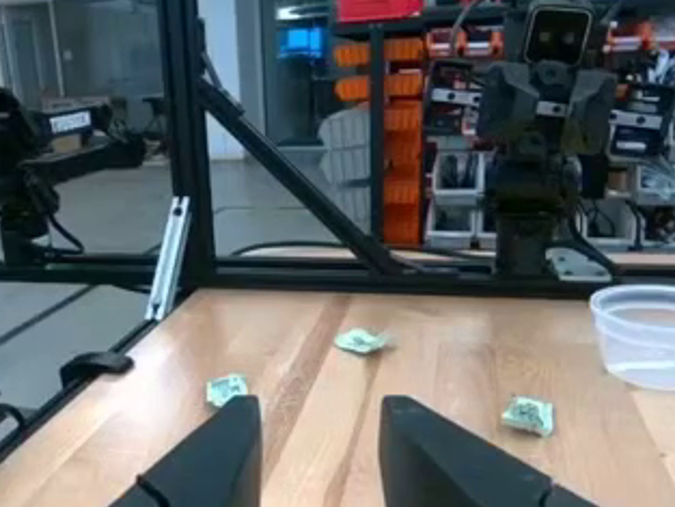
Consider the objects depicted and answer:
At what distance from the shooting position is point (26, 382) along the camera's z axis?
2350mm

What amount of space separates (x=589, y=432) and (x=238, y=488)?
1.486 feet

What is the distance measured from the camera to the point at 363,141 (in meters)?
2.55

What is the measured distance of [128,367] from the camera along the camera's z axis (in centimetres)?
58.4

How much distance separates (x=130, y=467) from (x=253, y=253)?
18.79 inches

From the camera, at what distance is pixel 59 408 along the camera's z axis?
20.09 inches

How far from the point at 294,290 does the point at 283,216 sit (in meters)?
2.48

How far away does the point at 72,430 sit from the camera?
1.564 ft

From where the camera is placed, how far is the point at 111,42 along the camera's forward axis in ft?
16.16

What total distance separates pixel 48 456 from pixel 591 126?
0.47 meters

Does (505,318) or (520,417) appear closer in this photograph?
(520,417)

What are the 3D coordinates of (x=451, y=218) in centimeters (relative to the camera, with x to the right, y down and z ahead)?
(37.9, -11.3, 246.9)

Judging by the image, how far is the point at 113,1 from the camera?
4.89m

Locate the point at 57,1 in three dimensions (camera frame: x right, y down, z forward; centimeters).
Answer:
(-199.8, -179.3, 486.3)

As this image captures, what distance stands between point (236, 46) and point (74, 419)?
15.694 feet

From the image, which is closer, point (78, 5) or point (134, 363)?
point (134, 363)

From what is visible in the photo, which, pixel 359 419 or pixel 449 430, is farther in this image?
pixel 359 419

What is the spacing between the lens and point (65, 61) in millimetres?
4916

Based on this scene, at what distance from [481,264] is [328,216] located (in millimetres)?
175

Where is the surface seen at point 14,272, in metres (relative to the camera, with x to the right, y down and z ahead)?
(-0.413, 0.024, 0.846)

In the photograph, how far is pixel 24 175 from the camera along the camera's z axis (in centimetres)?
82.6

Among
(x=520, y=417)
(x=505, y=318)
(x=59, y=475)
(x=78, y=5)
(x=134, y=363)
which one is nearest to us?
(x=59, y=475)

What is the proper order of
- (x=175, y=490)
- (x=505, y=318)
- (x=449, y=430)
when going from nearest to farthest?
1. (x=175, y=490)
2. (x=449, y=430)
3. (x=505, y=318)
